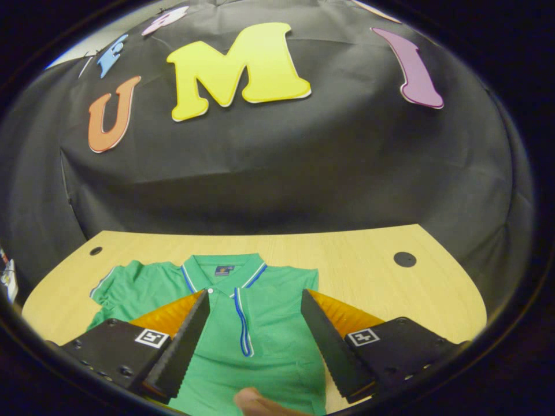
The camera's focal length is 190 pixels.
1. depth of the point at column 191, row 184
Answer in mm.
433 mm.
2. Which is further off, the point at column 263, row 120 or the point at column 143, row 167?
The point at column 143, row 167.
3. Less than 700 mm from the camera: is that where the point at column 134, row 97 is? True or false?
True.
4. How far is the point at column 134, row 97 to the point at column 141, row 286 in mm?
611 mm.
